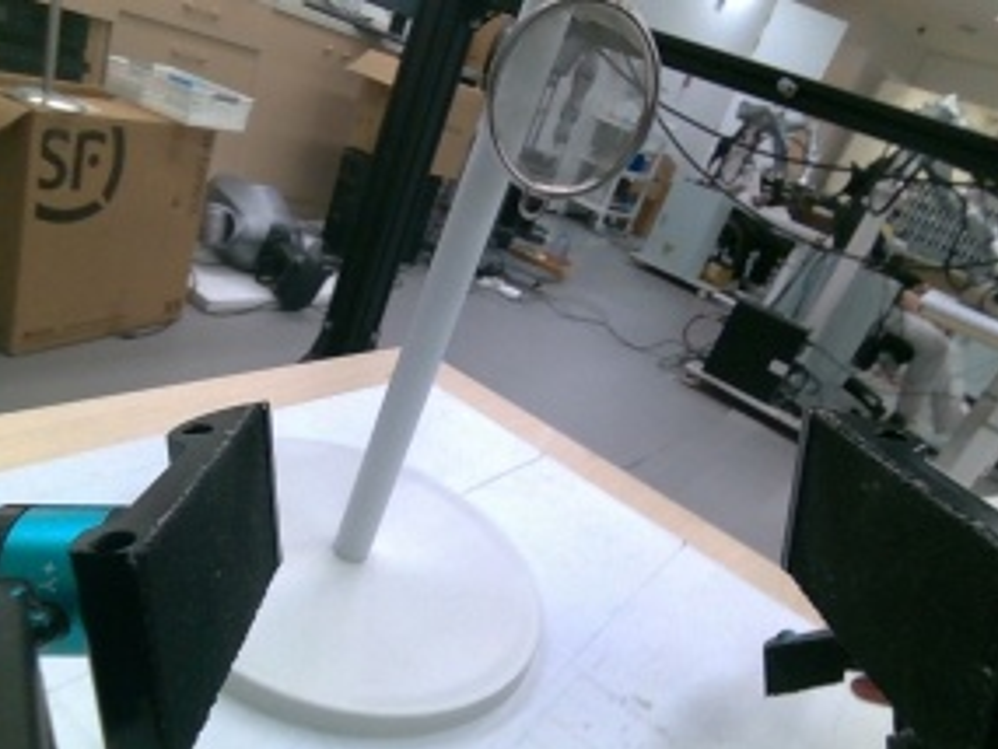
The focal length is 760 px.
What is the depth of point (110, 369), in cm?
171.5
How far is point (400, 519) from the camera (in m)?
0.433
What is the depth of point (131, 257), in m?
1.790
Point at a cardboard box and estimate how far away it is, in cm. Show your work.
Pixel: (57, 201)
Endpoints: (13, 353), (51, 111)
Apparent size = √((51 - 13)² + (353 - 111)²) = 245 px
Real size ≈ 50.6 cm
Distance from the camera = focal length × real size / apparent size = 760 × 50.6 / 245 = 157.0 cm
